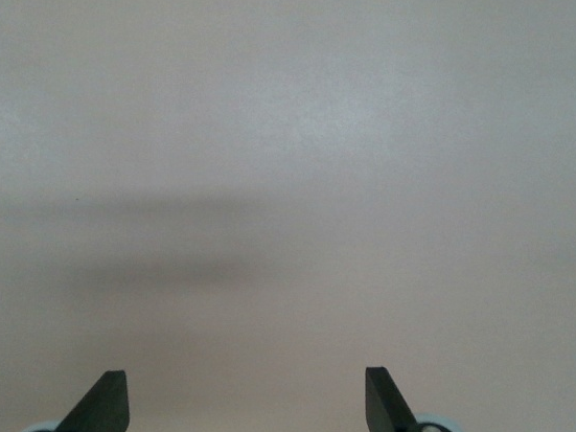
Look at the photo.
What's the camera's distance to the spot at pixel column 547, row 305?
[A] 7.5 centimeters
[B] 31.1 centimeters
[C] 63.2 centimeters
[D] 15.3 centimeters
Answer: C
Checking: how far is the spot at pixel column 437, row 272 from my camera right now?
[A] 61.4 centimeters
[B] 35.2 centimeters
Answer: A
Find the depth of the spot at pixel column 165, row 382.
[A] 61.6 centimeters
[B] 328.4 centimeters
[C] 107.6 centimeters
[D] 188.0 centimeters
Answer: A
